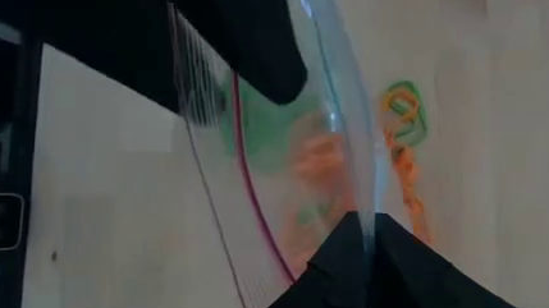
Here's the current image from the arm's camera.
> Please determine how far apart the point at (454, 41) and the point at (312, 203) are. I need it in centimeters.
17.5 centimeters
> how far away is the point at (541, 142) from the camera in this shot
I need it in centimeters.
30.3 centimeters
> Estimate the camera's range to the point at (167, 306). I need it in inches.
13.2 inches
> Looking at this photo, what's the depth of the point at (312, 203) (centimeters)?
32.3 centimeters
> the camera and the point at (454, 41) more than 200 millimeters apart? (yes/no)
yes
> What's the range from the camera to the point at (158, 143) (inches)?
13.9 inches
